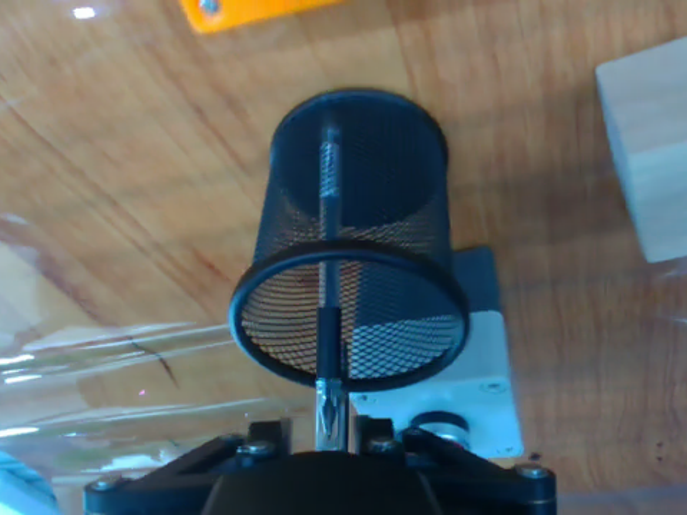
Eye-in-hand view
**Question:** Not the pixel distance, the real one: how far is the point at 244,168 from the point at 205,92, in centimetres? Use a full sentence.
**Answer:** Measured in 3D, the distance from the point at 244,168 to the point at 205,92 is 4 cm.

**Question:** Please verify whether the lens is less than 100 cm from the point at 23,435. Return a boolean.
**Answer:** True

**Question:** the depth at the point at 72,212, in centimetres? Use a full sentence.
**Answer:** The estimated depth of the point at 72,212 from the camera is 34 cm.

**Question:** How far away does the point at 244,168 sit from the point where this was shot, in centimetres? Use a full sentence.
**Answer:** The depth of the point at 244,168 is 31 cm.

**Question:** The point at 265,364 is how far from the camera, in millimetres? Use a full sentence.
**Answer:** The estimated depth of the point at 265,364 from the camera is 248 mm.

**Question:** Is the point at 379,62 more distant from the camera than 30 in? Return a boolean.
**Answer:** False

